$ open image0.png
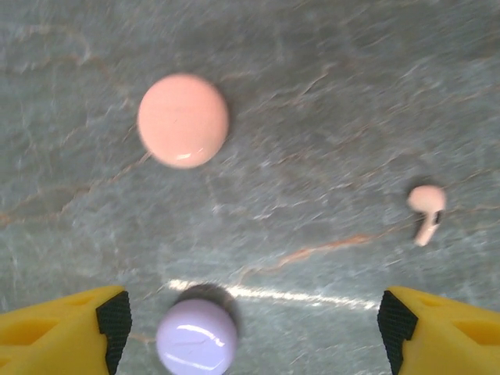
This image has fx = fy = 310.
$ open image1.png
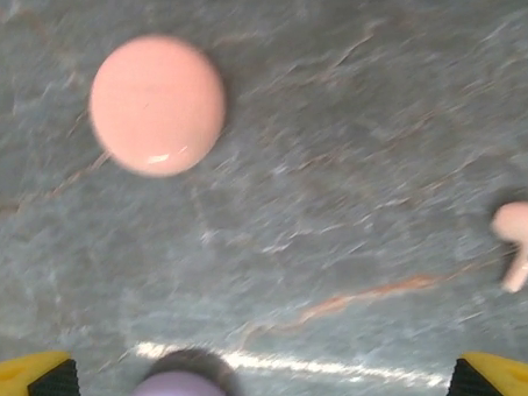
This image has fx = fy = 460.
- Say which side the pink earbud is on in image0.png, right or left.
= right
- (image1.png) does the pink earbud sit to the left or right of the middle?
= right
